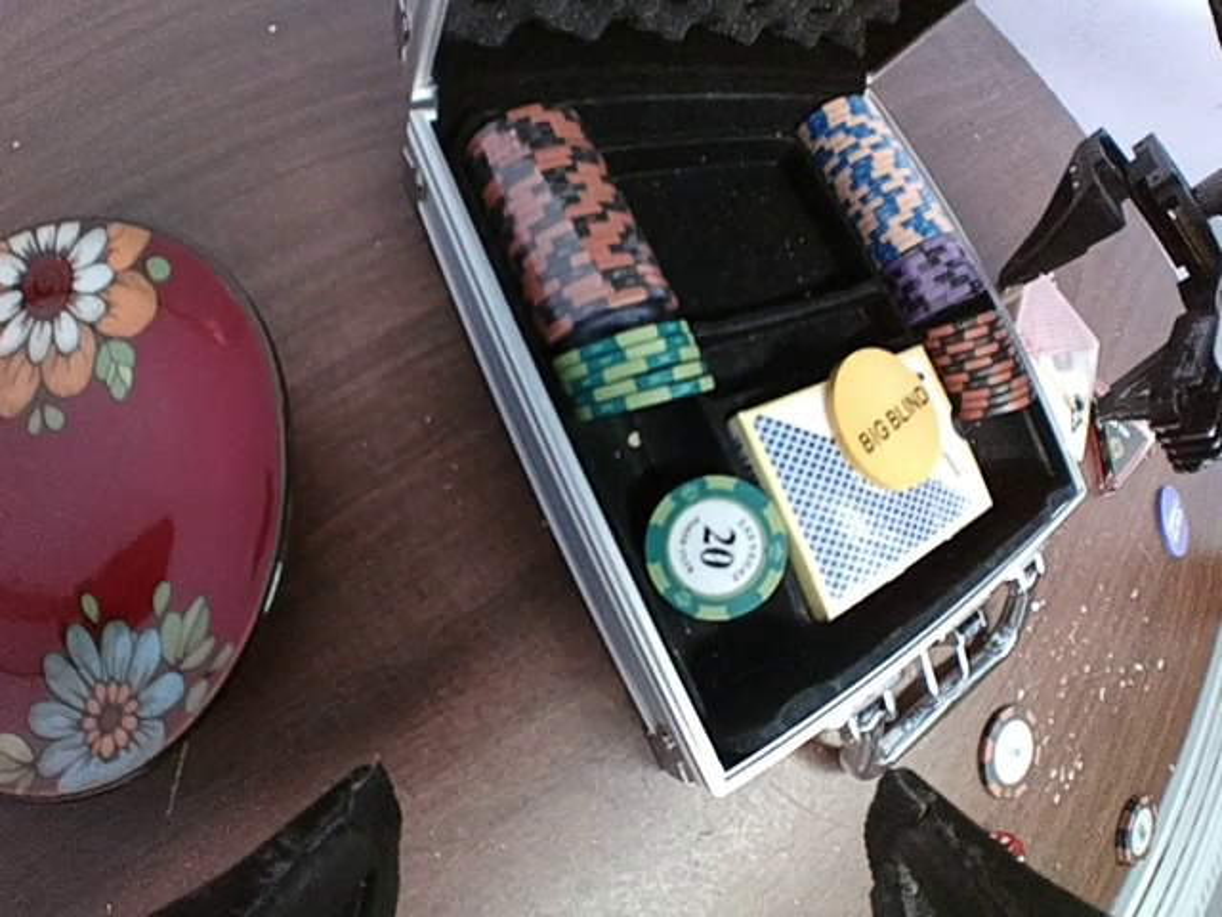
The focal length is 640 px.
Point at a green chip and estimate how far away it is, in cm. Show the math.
Location: (715, 539)
Opposite edges: (665, 497), (766, 598)
Span in the image = sqrt((766 - 665)^2 + (598 - 497)^2) = 143 px
True span ≈ 4.0 cm
Depth = focal length * true span / span in the image = 640 * 4.0 / 143 = 17.9 cm
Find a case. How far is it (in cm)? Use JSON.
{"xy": [694, 109], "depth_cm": 19.7}
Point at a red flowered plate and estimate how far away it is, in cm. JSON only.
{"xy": [142, 392], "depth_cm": 13.8}
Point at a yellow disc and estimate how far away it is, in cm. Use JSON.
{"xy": [884, 415], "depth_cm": 19.2}
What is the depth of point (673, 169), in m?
0.22
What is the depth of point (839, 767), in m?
0.19
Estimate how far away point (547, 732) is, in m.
0.16
